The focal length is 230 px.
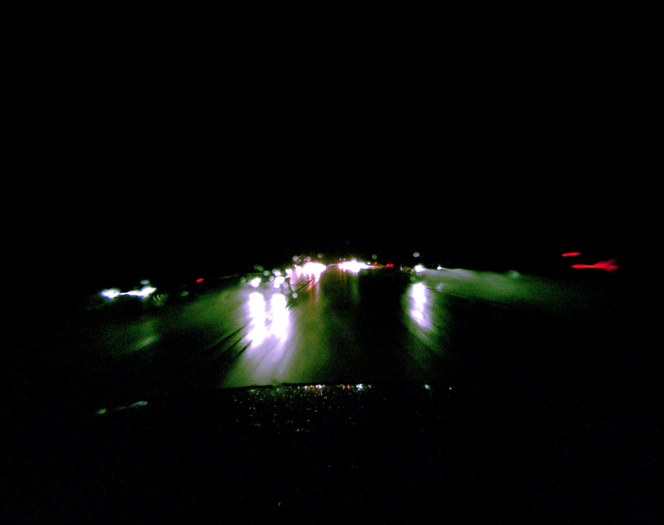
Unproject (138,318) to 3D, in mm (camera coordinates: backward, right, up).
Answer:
(-8529, -7132, -1946)

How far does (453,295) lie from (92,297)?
2152 centimetres

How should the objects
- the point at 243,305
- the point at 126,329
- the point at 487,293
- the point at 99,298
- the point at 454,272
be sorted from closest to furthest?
the point at 126,329 < the point at 243,305 < the point at 487,293 < the point at 99,298 < the point at 454,272

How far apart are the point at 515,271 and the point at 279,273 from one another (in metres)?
14.8

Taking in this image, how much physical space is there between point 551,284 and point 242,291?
18002 mm

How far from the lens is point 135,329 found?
689 centimetres

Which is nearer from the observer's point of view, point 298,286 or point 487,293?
point 487,293

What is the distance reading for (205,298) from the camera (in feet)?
43.2

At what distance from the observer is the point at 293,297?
12.0 m

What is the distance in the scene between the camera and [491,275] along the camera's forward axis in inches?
647

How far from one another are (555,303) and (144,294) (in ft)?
50.6

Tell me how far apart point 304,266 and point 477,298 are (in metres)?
63.7

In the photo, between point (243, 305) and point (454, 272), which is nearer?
point (243, 305)

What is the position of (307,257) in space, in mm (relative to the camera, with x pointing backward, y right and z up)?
(-74484, -8418, 2375)

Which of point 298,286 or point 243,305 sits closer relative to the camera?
point 243,305

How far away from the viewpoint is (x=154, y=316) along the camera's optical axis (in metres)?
8.72

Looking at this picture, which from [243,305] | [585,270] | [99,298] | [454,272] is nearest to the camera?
[243,305]

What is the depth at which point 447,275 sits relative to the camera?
2278 cm

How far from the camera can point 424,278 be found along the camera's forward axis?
67.0 ft

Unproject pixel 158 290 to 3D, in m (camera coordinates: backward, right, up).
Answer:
(-9.83, -7.38, -1.07)

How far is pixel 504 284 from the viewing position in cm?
1497

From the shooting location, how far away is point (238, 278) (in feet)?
109

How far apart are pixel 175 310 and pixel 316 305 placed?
236 inches
